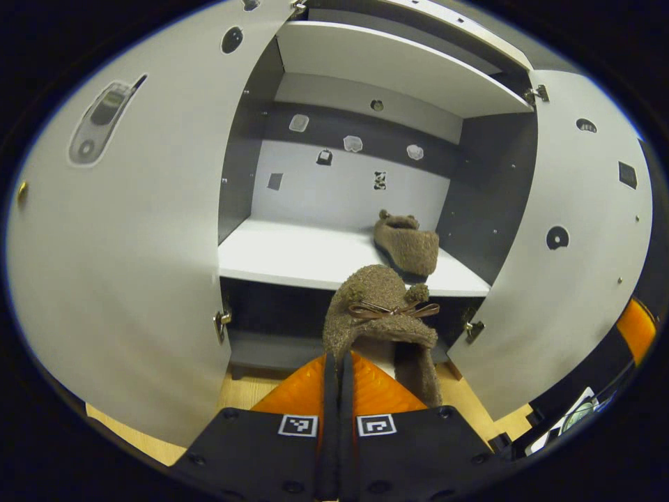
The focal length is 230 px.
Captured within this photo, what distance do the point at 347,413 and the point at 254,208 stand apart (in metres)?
0.534

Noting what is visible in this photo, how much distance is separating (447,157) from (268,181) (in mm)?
482

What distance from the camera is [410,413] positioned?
0.062 meters

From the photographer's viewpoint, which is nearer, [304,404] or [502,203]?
[304,404]

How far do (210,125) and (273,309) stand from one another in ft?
1.374

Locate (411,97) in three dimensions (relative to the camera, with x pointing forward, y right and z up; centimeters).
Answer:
(42.1, 19.8, 45.4)

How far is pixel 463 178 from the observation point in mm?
487

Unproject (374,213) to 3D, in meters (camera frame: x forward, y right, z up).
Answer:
(0.570, 0.105, 0.111)

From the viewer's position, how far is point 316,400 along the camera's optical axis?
0.083 meters

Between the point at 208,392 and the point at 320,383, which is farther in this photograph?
the point at 208,392

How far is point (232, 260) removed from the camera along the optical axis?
298 millimetres

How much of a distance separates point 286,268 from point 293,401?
0.774 ft

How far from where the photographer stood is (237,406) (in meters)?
0.317

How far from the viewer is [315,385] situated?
97mm

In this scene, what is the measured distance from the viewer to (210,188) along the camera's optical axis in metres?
0.205

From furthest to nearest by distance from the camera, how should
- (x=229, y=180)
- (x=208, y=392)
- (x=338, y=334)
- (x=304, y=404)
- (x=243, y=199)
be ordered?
1. (x=243, y=199)
2. (x=229, y=180)
3. (x=208, y=392)
4. (x=338, y=334)
5. (x=304, y=404)

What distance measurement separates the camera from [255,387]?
1.233 ft

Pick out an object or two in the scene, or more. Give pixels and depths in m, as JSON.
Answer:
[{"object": "cabinet shelf", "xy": [296, 254], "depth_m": 0.360}]
